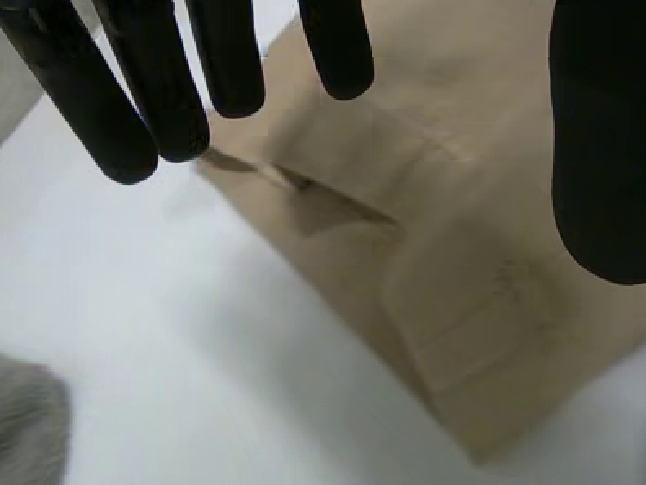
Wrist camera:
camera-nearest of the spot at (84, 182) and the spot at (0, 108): spot at (84, 182)
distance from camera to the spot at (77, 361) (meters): 0.300
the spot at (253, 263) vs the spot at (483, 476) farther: spot at (253, 263)
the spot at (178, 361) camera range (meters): 0.260
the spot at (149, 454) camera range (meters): 0.237
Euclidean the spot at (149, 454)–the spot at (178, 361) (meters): 0.039
